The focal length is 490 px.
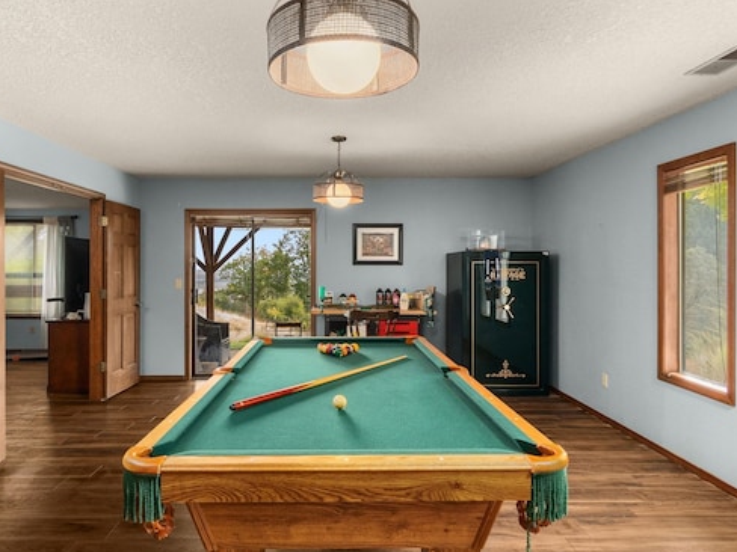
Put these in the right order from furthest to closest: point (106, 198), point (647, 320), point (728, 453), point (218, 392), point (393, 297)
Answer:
point (393, 297), point (106, 198), point (647, 320), point (728, 453), point (218, 392)

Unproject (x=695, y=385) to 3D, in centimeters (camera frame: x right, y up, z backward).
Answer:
(209, -70, -327)

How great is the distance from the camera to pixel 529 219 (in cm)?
589

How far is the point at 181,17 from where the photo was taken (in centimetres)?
199

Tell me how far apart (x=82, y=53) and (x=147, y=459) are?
6.49ft

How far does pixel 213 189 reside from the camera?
5.63 metres

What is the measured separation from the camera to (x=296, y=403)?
6.55 feet

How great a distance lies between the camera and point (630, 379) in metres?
3.96

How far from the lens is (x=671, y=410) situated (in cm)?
349

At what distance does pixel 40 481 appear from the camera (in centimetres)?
292

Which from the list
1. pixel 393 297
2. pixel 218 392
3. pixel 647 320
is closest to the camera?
pixel 218 392

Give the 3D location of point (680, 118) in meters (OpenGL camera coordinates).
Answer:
(2.10, 1.07, -3.41)

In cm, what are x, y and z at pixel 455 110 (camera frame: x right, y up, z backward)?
(57, 110, -329)

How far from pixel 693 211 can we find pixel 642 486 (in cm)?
182

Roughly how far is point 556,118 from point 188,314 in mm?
4308

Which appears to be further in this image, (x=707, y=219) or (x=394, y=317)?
(x=394, y=317)

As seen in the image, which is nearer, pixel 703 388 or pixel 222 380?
pixel 222 380

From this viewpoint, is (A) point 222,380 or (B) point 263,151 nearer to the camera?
(A) point 222,380

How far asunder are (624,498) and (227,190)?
4.72 metres

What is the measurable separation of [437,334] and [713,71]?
146 inches

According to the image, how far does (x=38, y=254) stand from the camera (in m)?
7.25

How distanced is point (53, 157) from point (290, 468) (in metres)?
3.81

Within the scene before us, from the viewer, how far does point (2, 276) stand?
312cm
